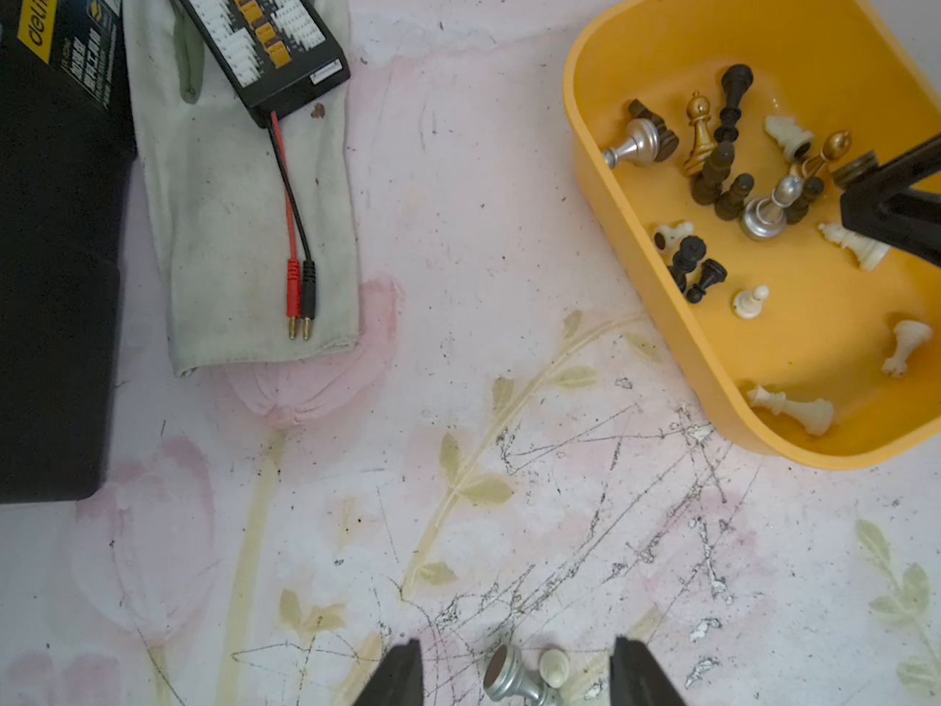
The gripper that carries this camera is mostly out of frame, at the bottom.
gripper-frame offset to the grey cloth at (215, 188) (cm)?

It's 17.8 cm to the left, 6.0 cm up and 24.7 cm forward.

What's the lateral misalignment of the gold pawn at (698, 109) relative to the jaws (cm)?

It comes to 10.4 cm to the right.

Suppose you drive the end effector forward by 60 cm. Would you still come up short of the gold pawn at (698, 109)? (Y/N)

N.

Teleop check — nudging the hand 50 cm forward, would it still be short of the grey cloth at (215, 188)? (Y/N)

N.

